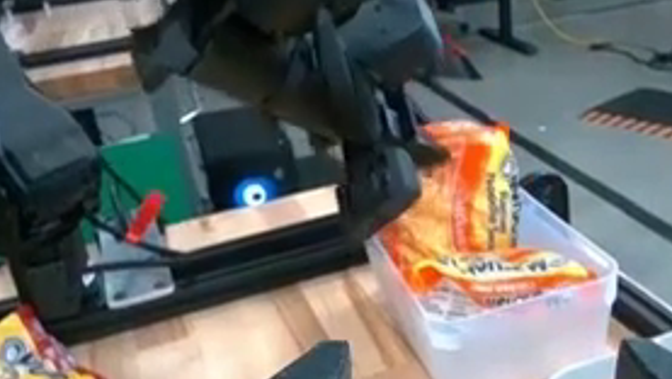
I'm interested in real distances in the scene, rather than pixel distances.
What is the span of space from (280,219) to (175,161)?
965 mm

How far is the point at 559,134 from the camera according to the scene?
345.1 cm

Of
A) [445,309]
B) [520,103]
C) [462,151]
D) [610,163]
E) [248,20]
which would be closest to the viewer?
[248,20]

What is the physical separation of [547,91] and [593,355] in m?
3.757

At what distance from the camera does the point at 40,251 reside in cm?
59.2

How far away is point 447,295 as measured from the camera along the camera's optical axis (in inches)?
18.76

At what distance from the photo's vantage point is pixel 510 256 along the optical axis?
0.513m

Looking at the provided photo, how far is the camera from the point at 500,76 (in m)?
4.442

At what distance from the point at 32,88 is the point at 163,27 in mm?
176

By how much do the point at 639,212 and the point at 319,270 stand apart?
7.241 ft

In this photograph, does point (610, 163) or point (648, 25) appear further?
point (648, 25)

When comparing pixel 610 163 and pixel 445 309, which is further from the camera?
pixel 610 163

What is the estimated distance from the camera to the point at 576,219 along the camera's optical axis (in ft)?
8.662

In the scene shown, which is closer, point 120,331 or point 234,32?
point 234,32

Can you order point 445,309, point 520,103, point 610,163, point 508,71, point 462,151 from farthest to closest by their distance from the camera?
point 508,71, point 520,103, point 610,163, point 462,151, point 445,309

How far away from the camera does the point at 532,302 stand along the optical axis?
452 mm

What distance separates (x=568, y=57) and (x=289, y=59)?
174.30 inches

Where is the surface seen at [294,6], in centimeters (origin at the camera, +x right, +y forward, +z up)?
(-1.9, 41.1, 9.1)

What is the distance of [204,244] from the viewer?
2.424 ft

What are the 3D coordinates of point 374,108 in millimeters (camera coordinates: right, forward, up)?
(24, 483, 48)

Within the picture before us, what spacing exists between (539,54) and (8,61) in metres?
4.497

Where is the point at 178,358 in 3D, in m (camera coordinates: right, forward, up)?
(-0.111, 0.578, -0.121)

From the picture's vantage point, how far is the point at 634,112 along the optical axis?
139.35 inches
